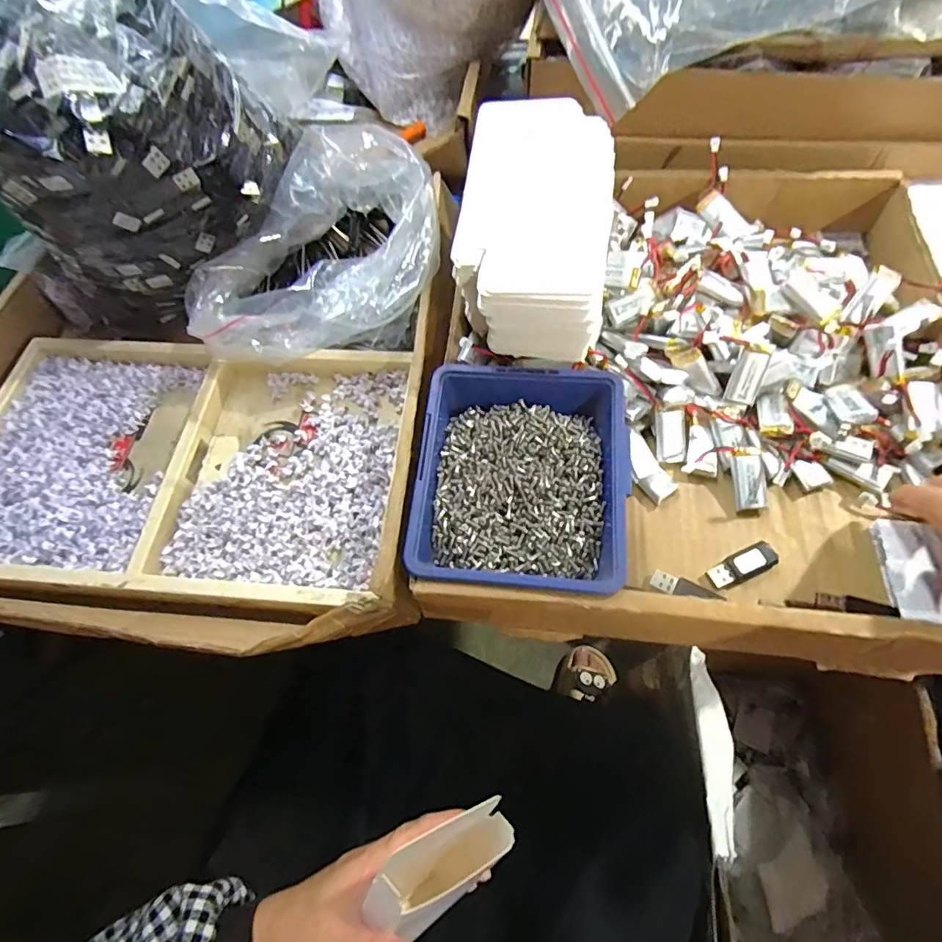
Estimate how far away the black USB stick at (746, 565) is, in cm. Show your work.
Endpoints: (709, 582), (775, 550)
True size: about 4.6 cm
Size in pixels = sqrt((775 - 709)^2 + (582 - 550)^2) = 73 px
Focal length: about 510 px
Distance from the camera = focal length * true size / size in pixels = 510 * 4.6 / 73 = 32.1 cm
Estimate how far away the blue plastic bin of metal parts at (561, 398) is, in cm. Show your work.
Endpoints: (517, 367), (517, 588)
True size: about 13.9 cm
Size in pixels = 588 - 367 = 221 px
Distance from the camera = focal length * true size / size in pixels = 510 * 13.9 / 221 = 32.1 cm
